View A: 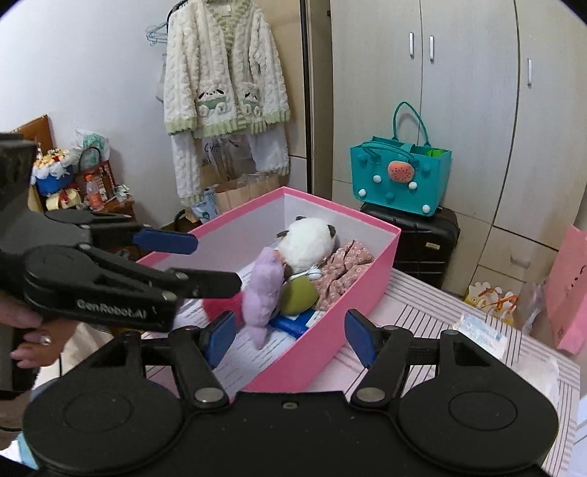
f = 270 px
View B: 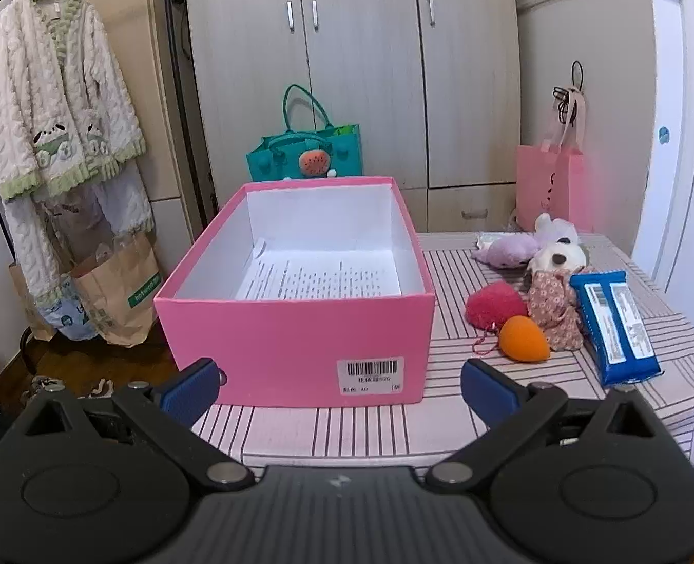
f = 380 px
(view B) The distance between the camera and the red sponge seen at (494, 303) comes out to 37.0cm.
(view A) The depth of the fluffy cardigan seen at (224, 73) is 88.9cm.
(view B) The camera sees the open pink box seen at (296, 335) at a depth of 26.9cm.
